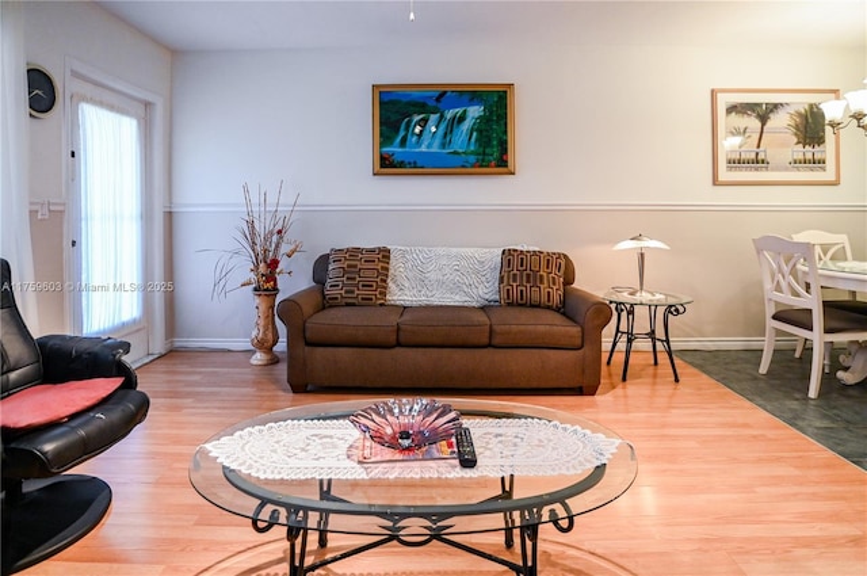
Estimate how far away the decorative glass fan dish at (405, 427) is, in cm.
165.5
